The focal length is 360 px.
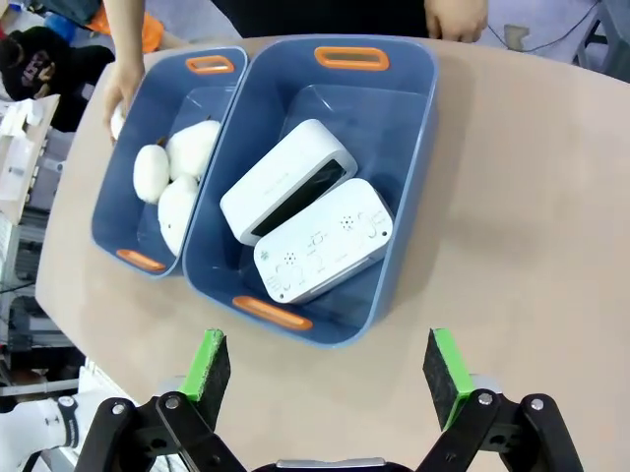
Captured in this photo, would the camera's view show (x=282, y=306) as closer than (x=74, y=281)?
Yes

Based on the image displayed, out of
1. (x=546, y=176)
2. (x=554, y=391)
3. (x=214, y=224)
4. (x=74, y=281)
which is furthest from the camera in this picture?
(x=74, y=281)

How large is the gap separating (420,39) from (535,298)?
31.3 cm

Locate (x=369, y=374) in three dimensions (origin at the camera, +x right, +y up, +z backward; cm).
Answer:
(5.3, -13.1, -33.7)

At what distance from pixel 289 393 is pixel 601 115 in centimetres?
45.4

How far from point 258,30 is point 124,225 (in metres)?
0.358

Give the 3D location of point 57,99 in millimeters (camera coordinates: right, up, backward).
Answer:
(-1128, 625, -1181)

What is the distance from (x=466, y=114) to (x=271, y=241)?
0.240 meters

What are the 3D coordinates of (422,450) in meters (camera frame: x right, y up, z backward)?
(0.105, -0.205, -0.301)

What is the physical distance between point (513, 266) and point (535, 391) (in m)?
0.121

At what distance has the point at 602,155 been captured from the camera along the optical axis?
267mm

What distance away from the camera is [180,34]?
6.248 feet

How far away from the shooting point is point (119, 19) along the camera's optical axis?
0.398 metres

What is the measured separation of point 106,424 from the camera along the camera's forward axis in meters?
0.080

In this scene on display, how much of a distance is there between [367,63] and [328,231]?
0.578ft

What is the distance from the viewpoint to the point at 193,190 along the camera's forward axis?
413 millimetres

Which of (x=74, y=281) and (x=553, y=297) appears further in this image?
(x=74, y=281)

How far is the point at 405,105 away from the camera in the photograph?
1.175 ft

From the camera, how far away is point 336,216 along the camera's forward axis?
313 millimetres

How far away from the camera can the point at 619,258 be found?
25.0 centimetres

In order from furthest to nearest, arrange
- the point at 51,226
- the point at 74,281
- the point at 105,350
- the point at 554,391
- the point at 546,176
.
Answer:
the point at 51,226
the point at 74,281
the point at 105,350
the point at 546,176
the point at 554,391

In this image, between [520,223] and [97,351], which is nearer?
[520,223]

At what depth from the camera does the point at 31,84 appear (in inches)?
60.22
